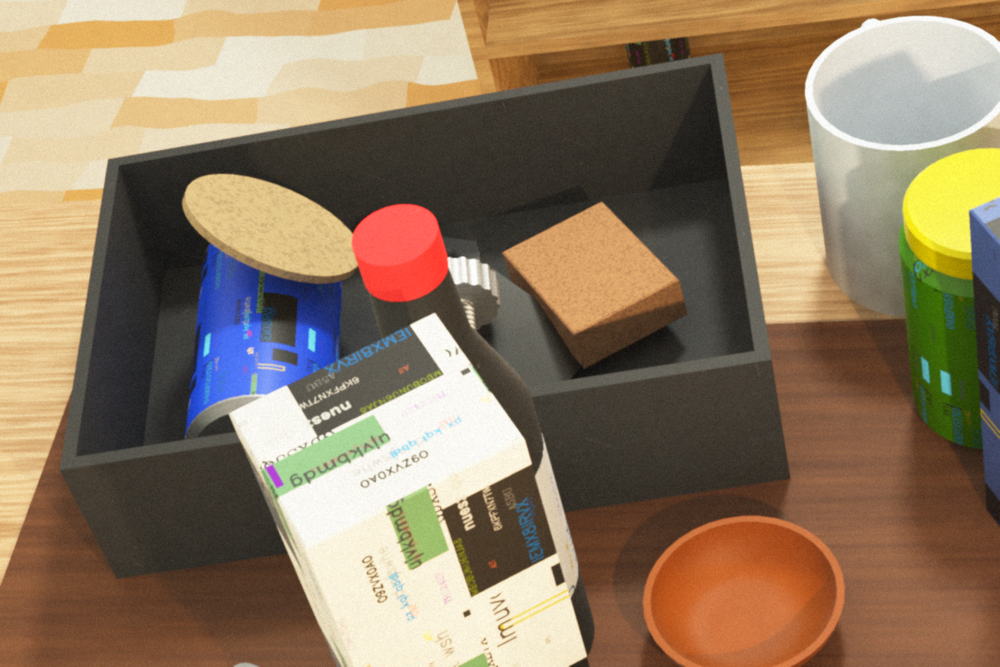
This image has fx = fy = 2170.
The z-distance from the camera to the box near (596, 283) is 978 millimetres.
The camera is separated from the mug near (892, 106) by 1000 millimetres.
The distance between the lens and the spot at pixel (179, 415) is 1021 millimetres.
The coaster near (270, 228) is at a depth of 981 millimetres.
The camera depth at the spot at pixel (714, 593) is 886 millimetres.
